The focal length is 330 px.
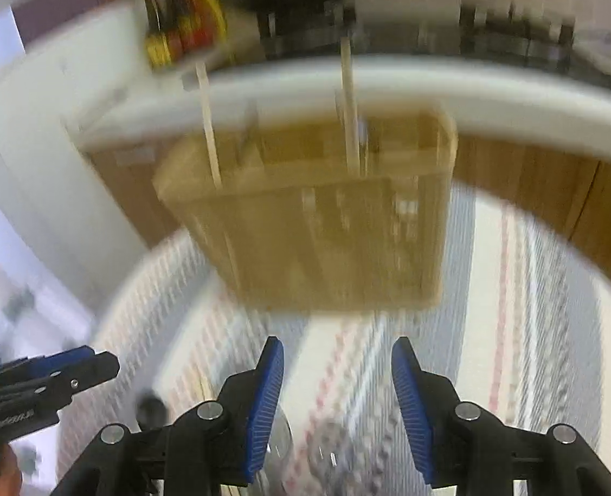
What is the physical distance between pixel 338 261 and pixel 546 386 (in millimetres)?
183

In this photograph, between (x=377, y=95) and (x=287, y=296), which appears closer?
(x=287, y=296)

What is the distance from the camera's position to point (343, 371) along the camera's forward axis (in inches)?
9.52

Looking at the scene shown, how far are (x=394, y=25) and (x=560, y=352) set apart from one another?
0.662m

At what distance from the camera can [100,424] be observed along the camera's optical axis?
0.257 m

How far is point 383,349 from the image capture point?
244 millimetres

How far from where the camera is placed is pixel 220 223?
217 millimetres

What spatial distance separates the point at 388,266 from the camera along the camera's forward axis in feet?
0.730

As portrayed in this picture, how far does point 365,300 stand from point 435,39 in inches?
15.07

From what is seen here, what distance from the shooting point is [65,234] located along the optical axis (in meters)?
0.663

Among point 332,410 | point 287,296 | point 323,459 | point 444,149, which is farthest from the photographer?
point 287,296

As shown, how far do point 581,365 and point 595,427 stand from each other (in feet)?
0.175

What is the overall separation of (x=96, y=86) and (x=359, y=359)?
871 mm

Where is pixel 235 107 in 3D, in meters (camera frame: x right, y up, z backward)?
(-0.101, 0.195, -0.429)

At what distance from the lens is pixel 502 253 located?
0.876ft

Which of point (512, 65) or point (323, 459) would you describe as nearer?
point (323, 459)

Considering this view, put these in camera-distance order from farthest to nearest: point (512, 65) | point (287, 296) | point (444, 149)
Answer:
1. point (512, 65)
2. point (287, 296)
3. point (444, 149)

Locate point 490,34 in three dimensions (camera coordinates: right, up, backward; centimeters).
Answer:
(30.3, 37.5, -42.1)

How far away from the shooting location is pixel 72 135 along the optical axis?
62.4 cm

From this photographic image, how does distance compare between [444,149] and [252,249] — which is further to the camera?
[252,249]

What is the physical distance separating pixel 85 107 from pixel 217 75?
1.377 feet

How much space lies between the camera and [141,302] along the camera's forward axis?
1.153 feet

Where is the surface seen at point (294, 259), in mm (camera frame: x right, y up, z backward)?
(-8, -8, -231)
